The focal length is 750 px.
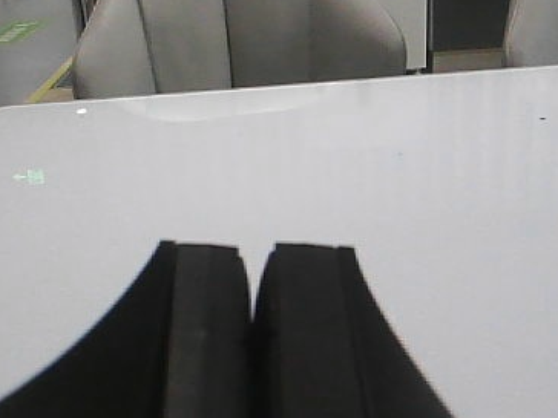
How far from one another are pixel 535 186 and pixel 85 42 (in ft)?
2.24

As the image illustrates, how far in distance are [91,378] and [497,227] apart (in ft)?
1.66

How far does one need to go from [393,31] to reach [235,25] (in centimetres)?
24.9

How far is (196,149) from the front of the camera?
72.8cm

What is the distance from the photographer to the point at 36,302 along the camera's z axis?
0.50m

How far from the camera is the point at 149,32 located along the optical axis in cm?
110.9

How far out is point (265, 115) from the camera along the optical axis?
810 millimetres

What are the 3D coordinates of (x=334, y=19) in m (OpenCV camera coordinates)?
(0.084, -0.283, 1.100)

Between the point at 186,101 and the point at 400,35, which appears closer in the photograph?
the point at 186,101

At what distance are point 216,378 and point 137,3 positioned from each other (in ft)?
3.54

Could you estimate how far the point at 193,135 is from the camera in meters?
0.76

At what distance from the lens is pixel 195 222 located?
23.10 inches

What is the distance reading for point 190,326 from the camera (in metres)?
0.09

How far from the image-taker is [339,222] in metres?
0.57

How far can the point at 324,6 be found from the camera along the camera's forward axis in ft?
3.63

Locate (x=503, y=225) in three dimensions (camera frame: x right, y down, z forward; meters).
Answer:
(0.161, 0.011, 0.552)

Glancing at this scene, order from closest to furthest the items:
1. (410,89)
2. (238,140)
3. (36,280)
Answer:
(36,280)
(238,140)
(410,89)

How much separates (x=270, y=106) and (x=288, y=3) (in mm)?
354

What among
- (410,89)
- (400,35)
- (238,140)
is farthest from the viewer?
(400,35)

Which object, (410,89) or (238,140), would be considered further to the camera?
(410,89)

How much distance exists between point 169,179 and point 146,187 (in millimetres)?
24

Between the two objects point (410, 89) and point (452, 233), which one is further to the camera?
point (410, 89)

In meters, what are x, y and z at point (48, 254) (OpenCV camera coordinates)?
(-0.169, 0.033, 0.554)
